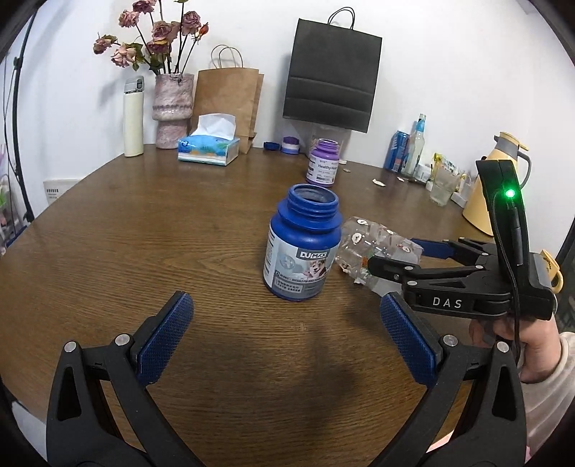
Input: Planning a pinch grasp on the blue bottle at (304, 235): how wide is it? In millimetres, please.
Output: 57 millimetres
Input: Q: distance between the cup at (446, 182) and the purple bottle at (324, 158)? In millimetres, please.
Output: 404 millimetres
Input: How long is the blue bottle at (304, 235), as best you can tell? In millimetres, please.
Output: 106 millimetres
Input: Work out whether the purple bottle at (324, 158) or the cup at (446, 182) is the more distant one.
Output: The cup
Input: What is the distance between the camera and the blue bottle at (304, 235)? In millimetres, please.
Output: 169 millimetres
